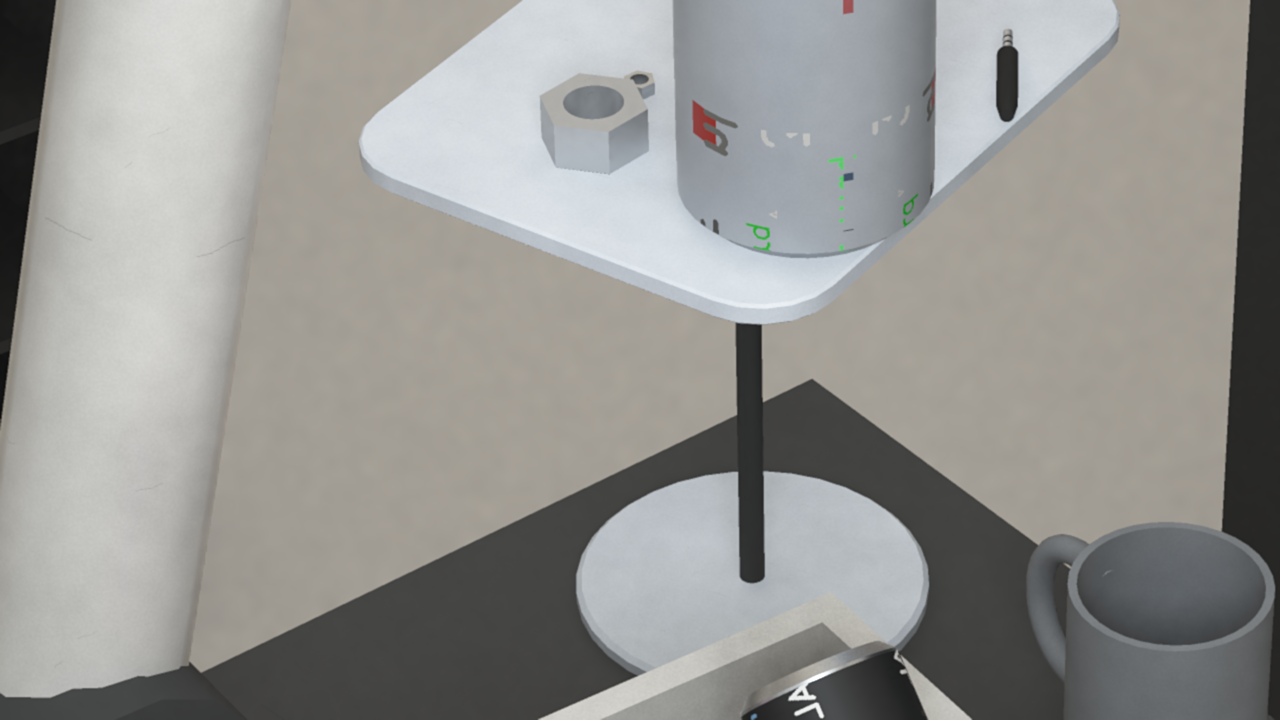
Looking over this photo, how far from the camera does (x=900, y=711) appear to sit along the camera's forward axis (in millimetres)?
1585

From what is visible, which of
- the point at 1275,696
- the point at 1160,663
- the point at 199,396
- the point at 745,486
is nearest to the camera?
the point at 199,396

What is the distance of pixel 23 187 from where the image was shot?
9.998ft

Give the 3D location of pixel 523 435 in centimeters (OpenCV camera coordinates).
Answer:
(-7.5, 4.9, 334.3)

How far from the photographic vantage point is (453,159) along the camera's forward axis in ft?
5.624

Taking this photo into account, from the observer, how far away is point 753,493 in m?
1.852

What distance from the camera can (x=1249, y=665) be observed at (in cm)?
172.6

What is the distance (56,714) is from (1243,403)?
2.324 ft

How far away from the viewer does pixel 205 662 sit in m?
3.165

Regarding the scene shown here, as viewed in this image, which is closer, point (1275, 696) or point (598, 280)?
point (1275, 696)

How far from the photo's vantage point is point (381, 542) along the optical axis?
3.257 m

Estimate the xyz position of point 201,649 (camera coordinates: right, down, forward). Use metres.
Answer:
(-0.269, 0.178, 3.175)

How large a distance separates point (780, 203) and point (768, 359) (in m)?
1.760

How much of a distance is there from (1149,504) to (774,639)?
161.9 cm

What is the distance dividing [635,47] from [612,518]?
0.218 metres

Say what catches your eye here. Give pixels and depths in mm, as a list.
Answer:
- mug (1156,623): 1787 mm

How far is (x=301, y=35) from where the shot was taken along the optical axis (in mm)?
3736

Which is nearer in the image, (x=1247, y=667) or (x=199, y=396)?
(x=199, y=396)
